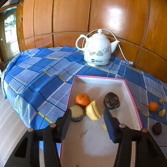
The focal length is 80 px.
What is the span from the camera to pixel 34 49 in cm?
63.5

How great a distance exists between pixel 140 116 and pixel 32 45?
1282 millimetres

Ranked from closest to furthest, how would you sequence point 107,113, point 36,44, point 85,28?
1. point 107,113
2. point 85,28
3. point 36,44

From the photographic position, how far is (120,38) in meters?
0.429

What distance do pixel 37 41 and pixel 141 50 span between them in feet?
3.581

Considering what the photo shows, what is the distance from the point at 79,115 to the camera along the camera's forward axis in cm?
16.8

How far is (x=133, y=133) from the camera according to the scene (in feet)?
0.185

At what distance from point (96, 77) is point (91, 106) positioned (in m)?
0.131

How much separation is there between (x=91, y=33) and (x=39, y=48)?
0.553 m

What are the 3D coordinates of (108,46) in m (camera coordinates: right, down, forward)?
(0.117, -0.185, 0.345)

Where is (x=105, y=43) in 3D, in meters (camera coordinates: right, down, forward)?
(0.104, -0.193, 0.338)

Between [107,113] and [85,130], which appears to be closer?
[107,113]

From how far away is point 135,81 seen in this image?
32.3cm

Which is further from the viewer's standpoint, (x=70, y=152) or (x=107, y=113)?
(x=70, y=152)

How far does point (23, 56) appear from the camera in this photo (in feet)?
1.767

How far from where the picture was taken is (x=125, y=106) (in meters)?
0.216

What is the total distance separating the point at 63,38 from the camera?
2.040 ft
